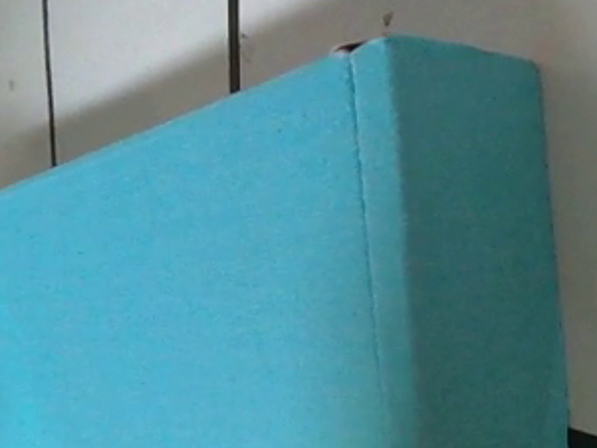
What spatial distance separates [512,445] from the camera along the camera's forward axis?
0.091 meters

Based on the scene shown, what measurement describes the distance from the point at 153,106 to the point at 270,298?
9.7cm

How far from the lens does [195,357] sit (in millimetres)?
119

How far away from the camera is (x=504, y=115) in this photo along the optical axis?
9.3 cm

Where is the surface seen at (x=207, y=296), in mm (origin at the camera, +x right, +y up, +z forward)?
(-13, -11, 115)

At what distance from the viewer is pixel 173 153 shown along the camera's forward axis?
0.394 ft

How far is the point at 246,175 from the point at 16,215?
8.7 cm

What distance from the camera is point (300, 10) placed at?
140mm

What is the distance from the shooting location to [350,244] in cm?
8.9

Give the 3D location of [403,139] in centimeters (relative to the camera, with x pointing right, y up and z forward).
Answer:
(1.1, 0.9, 8.3)

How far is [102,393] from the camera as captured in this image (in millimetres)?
148

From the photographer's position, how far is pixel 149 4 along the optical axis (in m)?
0.186

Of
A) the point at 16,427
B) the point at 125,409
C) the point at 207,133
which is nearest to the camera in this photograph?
the point at 207,133

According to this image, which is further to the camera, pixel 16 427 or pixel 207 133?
pixel 16 427

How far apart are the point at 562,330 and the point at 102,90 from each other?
14.8cm

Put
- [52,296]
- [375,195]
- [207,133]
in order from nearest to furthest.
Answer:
[375,195] → [207,133] → [52,296]

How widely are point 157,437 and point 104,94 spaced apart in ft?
0.346

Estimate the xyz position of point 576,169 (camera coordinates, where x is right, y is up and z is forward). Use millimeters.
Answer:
(34, 7, 95)

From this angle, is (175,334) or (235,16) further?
(235,16)

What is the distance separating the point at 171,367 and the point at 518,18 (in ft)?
0.241

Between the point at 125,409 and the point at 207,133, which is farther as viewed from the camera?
the point at 125,409

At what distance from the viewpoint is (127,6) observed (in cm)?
19.5
